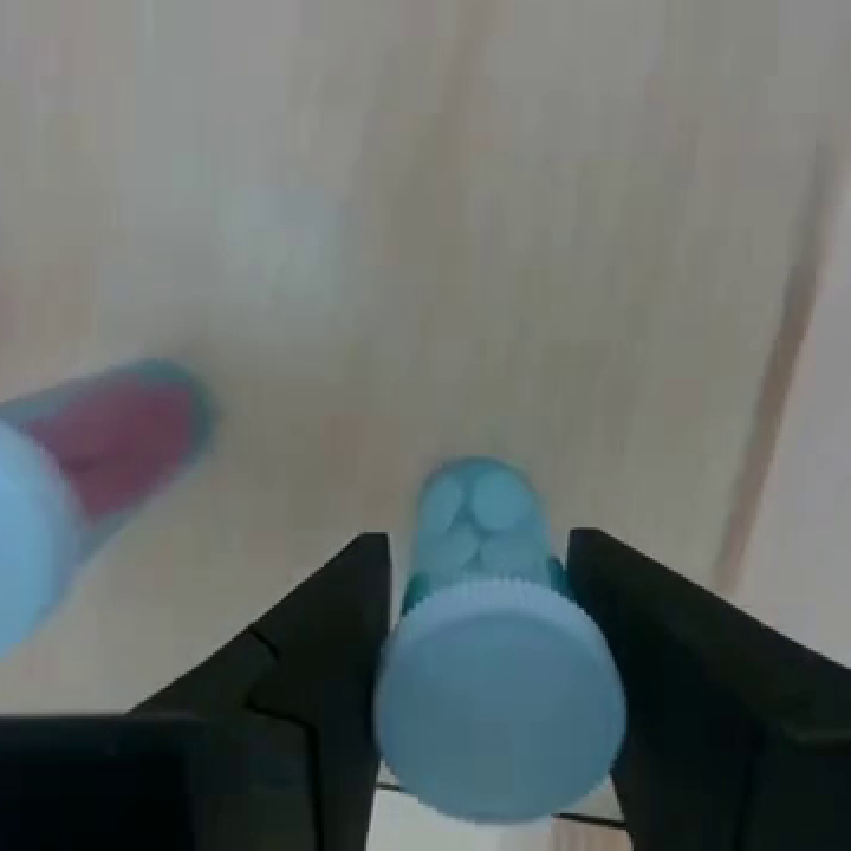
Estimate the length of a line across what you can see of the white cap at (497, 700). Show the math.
Real span ≈ 2.4 cm
Opposite edges: (377, 700), (622, 700)
Span in pixels = 622 − 377 = 245 px
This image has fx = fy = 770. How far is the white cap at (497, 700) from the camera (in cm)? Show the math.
Depth = focal length × real span ÷ span in pixels = 770 × 2.4 ÷ 245 = 7.5 cm
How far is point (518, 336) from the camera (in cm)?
12.9
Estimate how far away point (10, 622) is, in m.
0.078
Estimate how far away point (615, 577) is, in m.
0.088
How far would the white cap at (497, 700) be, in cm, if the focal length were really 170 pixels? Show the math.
Depth = focal length × real span ÷ span in pixels = 170 × 2.4 ÷ 245 = 1.7 cm
